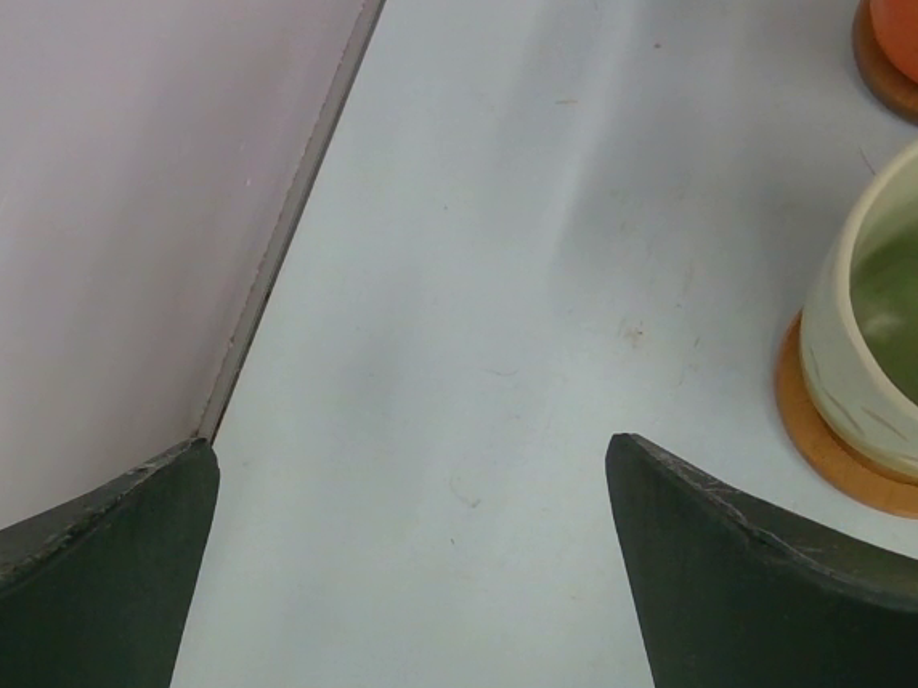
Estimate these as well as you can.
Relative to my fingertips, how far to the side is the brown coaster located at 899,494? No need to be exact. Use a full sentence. I need to move sideways to line up with the brown coaster located at 899,494, and the move is 16 centimetres right.
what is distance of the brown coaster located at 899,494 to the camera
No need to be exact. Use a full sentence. The camera is separated from the brown coaster located at 899,494 by 22 centimetres.
